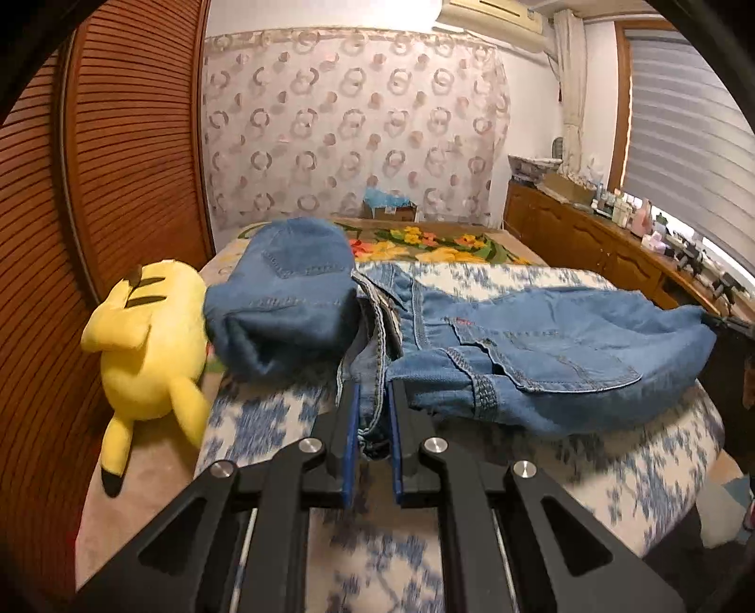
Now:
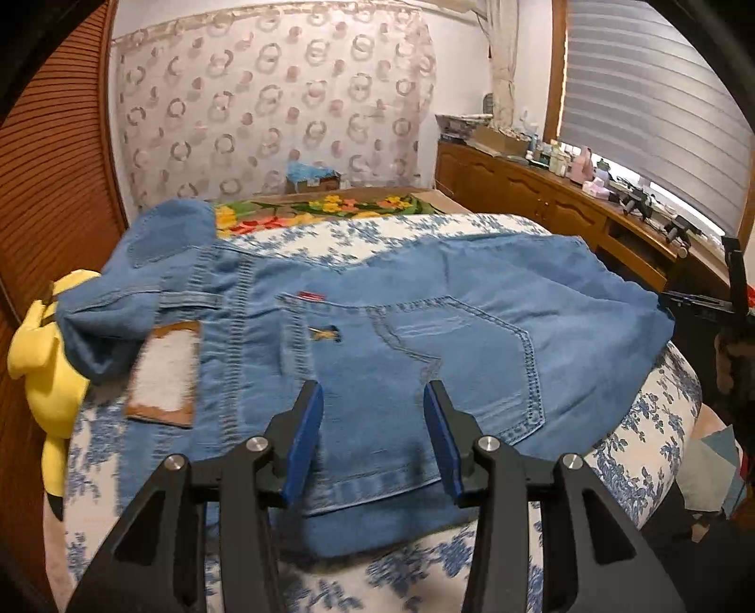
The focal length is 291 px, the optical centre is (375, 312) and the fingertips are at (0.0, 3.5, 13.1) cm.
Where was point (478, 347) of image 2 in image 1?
[582, 362]
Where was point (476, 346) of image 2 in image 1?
[580, 361]
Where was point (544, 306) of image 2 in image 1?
[618, 342]
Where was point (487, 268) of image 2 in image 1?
[577, 314]
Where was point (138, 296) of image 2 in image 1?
[309, 307]
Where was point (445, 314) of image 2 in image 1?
[556, 340]
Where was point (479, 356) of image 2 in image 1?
[583, 368]
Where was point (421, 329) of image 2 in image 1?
[543, 347]
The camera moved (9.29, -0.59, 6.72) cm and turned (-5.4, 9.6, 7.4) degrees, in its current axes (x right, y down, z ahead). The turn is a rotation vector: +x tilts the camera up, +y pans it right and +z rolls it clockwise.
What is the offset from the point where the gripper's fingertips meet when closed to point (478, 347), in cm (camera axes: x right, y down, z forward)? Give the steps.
Match in image 1: (582, 362)
Lens distortion: too large to triangulate
Estimated depth ~ 18.9 cm
Right of the camera ~ 7.1 cm
Down from the camera ~ 2.4 cm
From the fingertips = (right, down, depth) - fingertips = (7.1, 2.4, 18.9) - (0.0, 3.5, 13.1) = (7.1, -1.1, 5.8) cm
Between the fingers? no
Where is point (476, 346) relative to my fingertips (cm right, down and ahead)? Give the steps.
Match in image 1: (580, 361)
Lens distortion: too large to triangulate
Estimated depth ~ 19.0 cm
Right of the camera ~ 6.9 cm
Down from the camera ~ 2.3 cm
From the fingertips = (right, down, depth) - fingertips = (6.9, 2.3, 19.0) - (0.0, 3.5, 13.1) = (6.9, -1.2, 5.9) cm
Between the fingers? no
